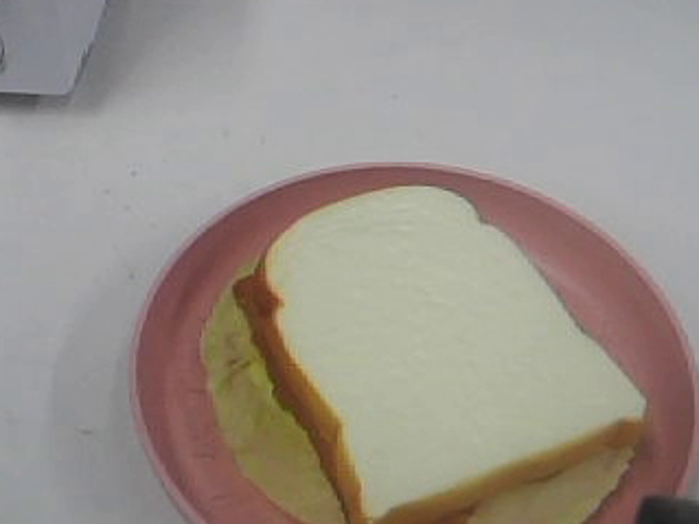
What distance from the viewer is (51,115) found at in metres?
0.53

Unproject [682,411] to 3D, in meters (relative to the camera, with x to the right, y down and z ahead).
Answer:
(0.121, 0.054, 0.403)

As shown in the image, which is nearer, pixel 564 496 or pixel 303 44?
pixel 564 496

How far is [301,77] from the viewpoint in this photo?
559 mm

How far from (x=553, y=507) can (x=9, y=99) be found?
1.089 ft

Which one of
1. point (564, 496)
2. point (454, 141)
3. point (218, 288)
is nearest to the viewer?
point (564, 496)

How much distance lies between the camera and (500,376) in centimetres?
37.5

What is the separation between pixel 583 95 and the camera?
0.56 m

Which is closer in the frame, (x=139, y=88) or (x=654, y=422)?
(x=654, y=422)

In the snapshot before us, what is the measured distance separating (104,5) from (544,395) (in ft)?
1.07

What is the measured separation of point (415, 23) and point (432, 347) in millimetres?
265

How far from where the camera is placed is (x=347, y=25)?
1.937ft

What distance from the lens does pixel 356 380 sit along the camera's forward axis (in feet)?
1.22

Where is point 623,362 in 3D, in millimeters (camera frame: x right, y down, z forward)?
(107, 40, 433)

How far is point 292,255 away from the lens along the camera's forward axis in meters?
0.41

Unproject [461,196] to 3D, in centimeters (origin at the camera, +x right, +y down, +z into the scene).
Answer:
(4.7, -2.8, 46.9)

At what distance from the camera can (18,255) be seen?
470mm

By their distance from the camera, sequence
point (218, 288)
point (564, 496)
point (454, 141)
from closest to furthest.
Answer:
point (564, 496), point (218, 288), point (454, 141)

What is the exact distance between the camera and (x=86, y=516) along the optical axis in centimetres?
38.7

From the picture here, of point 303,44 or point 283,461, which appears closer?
point 283,461

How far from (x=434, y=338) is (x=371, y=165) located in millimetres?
109

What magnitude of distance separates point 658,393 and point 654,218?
0.11 meters

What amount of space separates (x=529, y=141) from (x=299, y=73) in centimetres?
12.2
